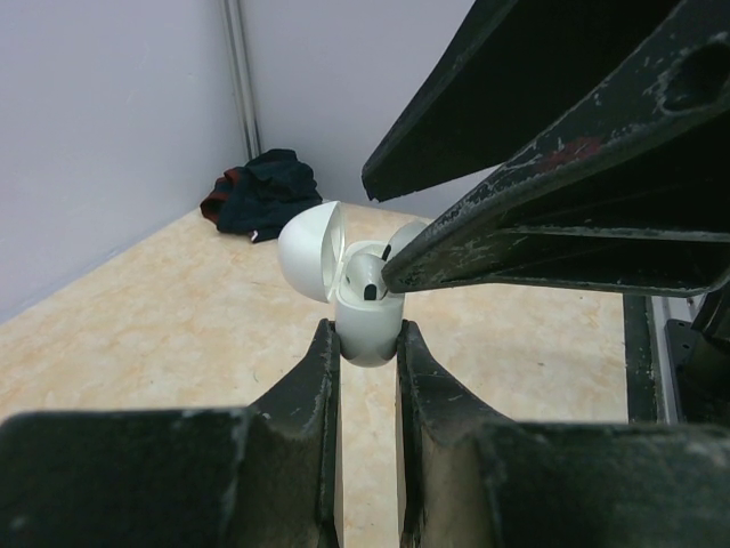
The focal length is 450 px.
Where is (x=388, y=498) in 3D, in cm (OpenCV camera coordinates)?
(1.4, 18.1, 36.0)

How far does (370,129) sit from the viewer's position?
0.77 meters

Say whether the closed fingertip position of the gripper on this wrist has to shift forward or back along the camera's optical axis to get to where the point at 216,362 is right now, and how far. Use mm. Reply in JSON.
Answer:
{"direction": "forward", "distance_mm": 338}

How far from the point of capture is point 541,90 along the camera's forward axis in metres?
0.12

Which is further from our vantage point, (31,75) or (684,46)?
(31,75)

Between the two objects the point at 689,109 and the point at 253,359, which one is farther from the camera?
the point at 253,359

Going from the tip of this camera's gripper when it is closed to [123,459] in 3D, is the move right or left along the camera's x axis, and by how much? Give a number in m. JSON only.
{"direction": "left", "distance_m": 0.019}

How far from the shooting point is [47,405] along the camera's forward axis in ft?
1.44

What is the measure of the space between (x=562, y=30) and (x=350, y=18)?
2.260ft

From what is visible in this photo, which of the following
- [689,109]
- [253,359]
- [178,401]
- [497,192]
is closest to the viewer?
[689,109]

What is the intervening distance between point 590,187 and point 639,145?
21mm

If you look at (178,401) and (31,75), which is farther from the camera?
(31,75)

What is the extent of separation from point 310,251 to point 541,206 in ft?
0.20

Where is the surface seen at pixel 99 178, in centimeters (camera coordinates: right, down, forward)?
(-38.7, -13.7, 62.9)

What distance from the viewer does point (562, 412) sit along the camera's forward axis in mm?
428

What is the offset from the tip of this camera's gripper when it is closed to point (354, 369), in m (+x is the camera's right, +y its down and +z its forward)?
(-0.019, 0.082, 0.328)

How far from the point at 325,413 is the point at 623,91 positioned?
0.236 feet

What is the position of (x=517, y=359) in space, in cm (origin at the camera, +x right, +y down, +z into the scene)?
(16.0, 9.2, 48.7)

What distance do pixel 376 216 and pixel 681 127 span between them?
2.350 ft

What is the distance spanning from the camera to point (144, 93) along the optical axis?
662 millimetres

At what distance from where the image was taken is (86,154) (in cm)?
60.2

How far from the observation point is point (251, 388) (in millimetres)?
455

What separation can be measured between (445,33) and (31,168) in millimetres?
581

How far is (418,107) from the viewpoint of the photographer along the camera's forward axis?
0.12m

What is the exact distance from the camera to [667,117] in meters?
0.06

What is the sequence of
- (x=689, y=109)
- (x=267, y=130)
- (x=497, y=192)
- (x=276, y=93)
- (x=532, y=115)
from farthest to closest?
(x=267, y=130) > (x=276, y=93) > (x=532, y=115) > (x=497, y=192) > (x=689, y=109)

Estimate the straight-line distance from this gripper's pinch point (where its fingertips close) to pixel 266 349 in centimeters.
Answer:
37.8
